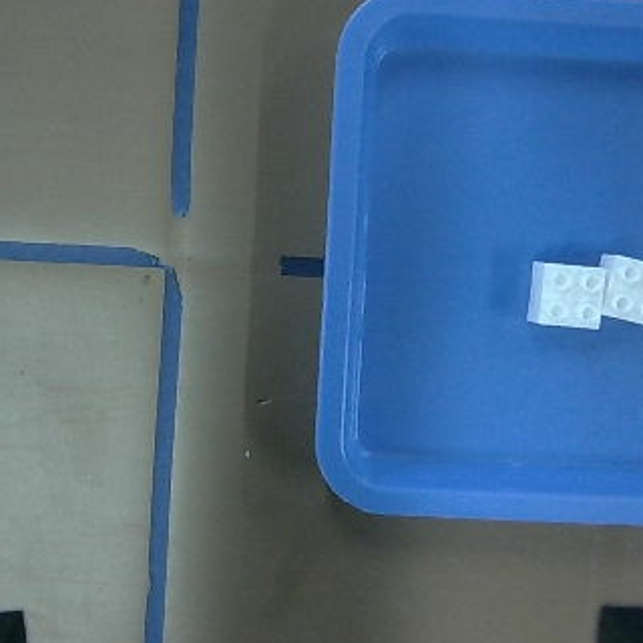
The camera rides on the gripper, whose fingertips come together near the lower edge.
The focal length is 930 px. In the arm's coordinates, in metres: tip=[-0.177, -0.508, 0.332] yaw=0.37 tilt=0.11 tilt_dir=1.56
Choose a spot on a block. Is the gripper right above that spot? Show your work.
Block: at (567, 292)
Spot straight below the gripper: (248, 383)
Offset right in the image: about 0.166 m
Offset up in the image: about 0.047 m
Image right, in the arm's axes = (cos(yaw), sin(yaw)) = (cos(0.37), sin(0.37)) = (0.932, 0.362)
Image up, in the arm's axes = (-sin(yaw), cos(yaw)) = (-0.362, 0.932)
Move = offset right * image right + offset up * image up = 0.166 * (0.932, 0.362) + 0.047 * (-0.362, 0.932) = (0.138, 0.104) m
Target = tip + move = (-0.177, -0.508) + (0.138, 0.104) = (-0.039, -0.404) m
Distance to move = sqrt(0.138^2 + 0.104^2) = 0.173 m
Lined up (within 0.02 m)? 0.173 >= 0.02, so no
